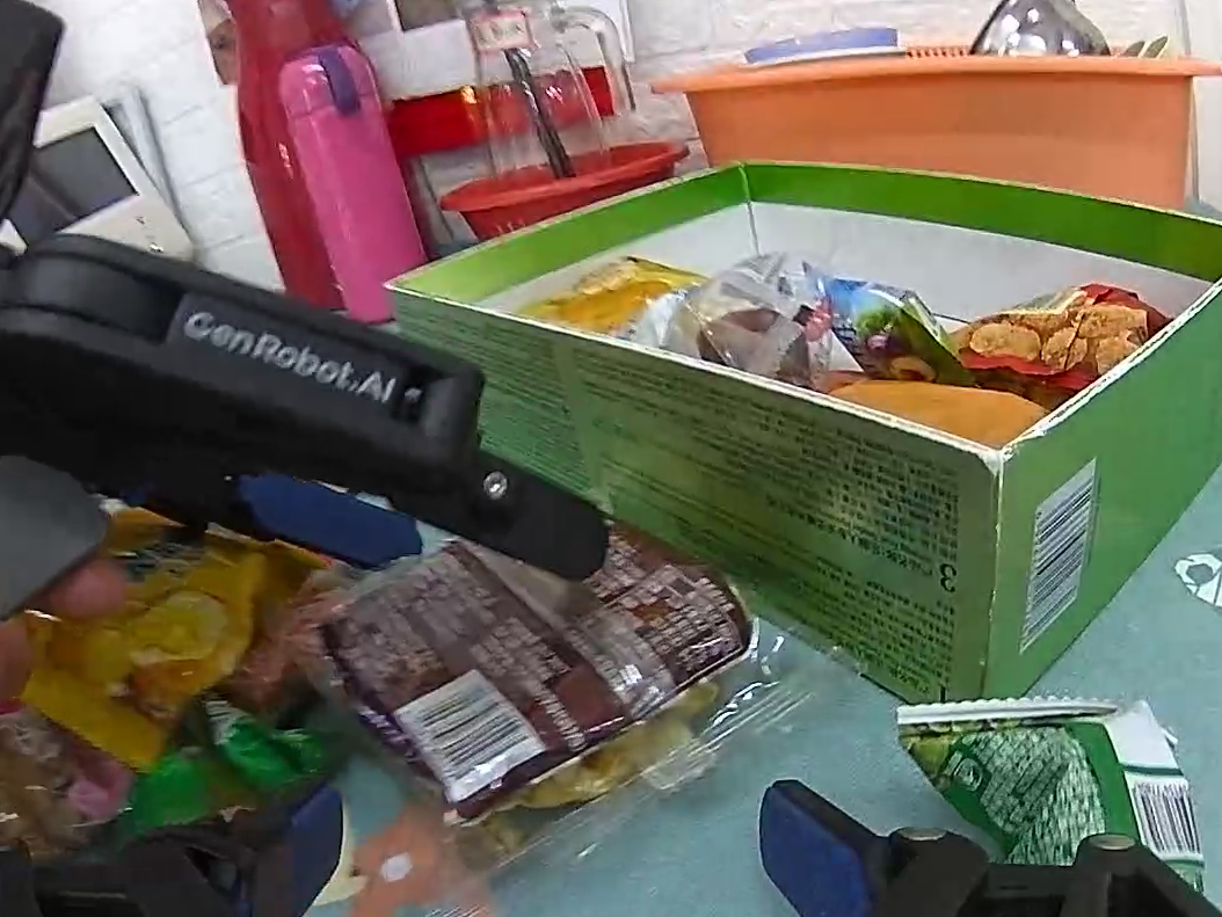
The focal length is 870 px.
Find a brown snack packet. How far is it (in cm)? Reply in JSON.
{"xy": [529, 660], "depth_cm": 17.8}
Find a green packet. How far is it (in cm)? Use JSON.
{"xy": [1052, 774], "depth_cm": 11.5}
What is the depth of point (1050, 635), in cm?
17.1
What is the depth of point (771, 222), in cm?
41.5
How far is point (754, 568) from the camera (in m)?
0.214
